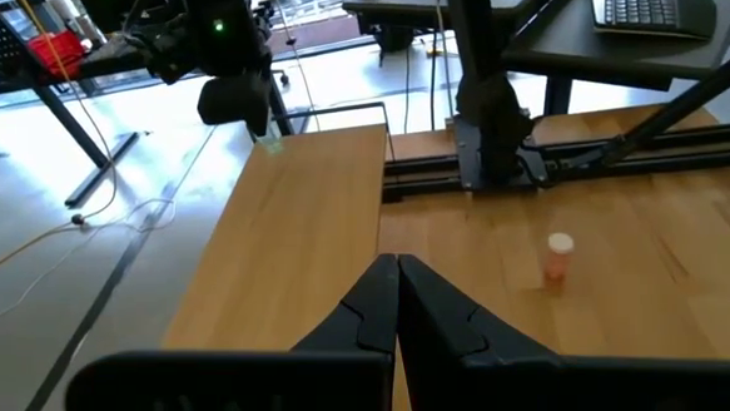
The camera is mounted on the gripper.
[request] How far off is pixel (354, 8) from whoever took this picture?
(1) 209 cm
(2) 106 cm
[reply] 2
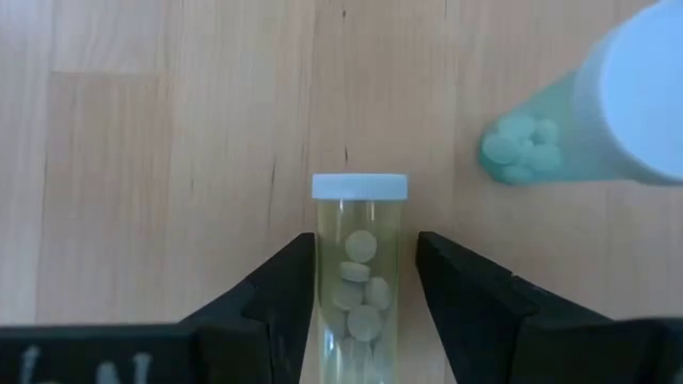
[request] How far off is pixel (63, 303) from whoever took this picture?
(1) 29 cm
(2) 46 cm
(3) 12 cm
(4) 19 cm
[reply] 3
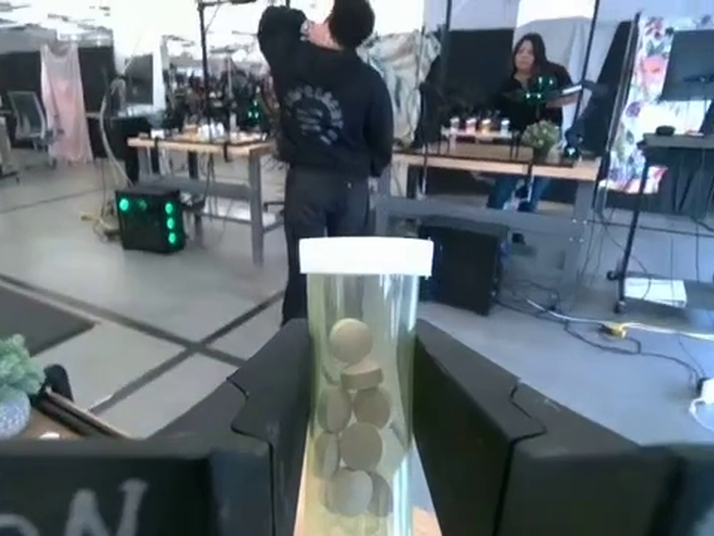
[request] How far off is pixel (652, 171) from whoever took this picture?
(1) 174 cm
(2) 1407 cm
(3) 349 cm
(4) 700 cm
[reply] 3
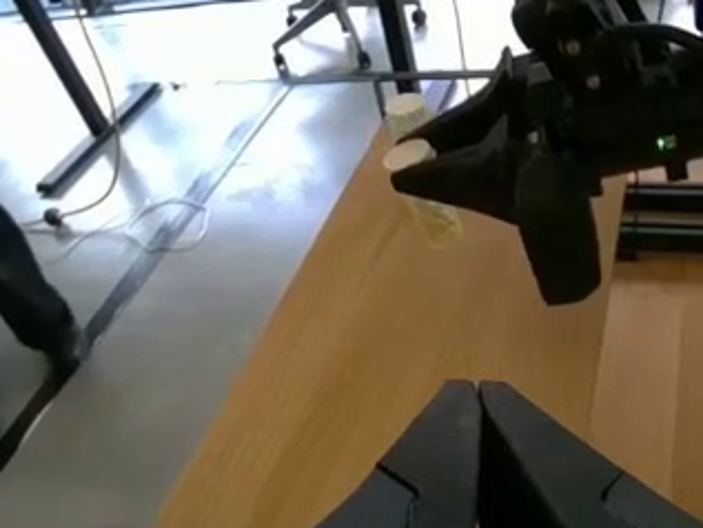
[request] How far off is pixel (111, 400) from whoever took this picture?
(1) 195 cm
(2) 343 cm
[reply] 1
